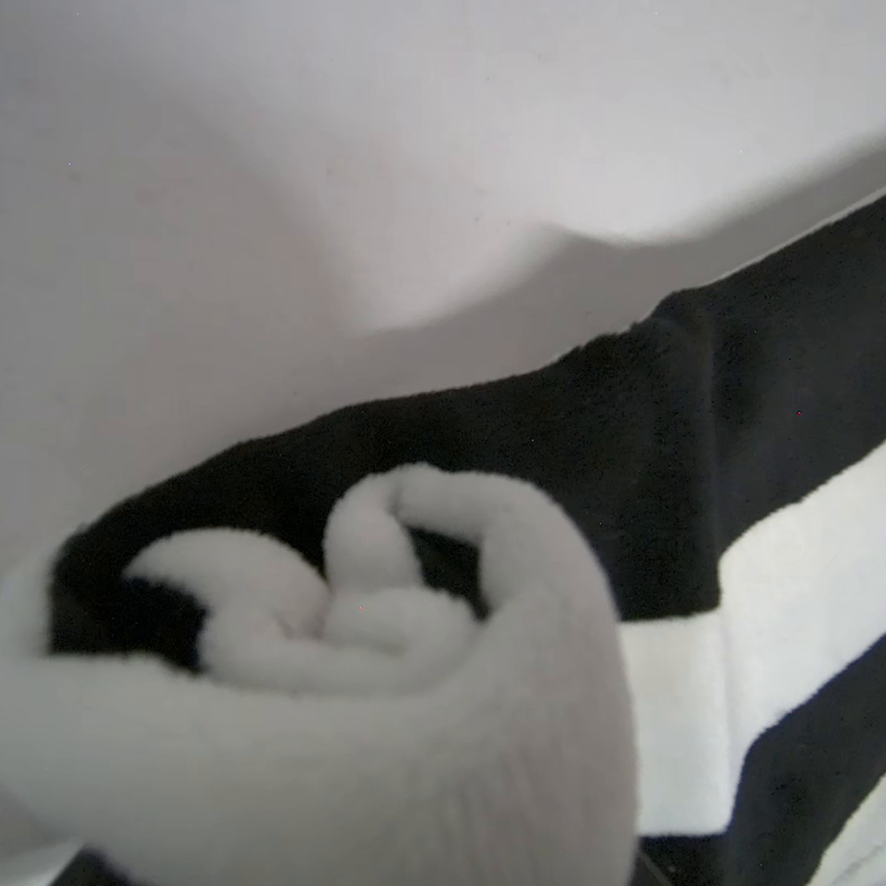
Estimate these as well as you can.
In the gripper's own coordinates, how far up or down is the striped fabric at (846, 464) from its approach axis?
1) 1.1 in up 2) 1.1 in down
1
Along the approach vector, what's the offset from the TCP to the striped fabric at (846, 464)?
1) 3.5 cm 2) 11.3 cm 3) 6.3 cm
3
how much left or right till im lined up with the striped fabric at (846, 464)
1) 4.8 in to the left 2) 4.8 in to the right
2
